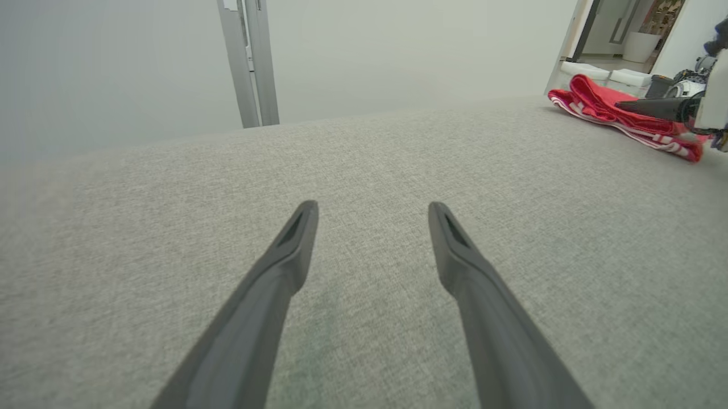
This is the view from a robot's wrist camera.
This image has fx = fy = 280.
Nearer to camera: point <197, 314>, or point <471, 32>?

point <197, 314>

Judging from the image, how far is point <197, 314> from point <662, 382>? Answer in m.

~0.193 m

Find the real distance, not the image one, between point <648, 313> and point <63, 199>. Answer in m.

~0.343 m

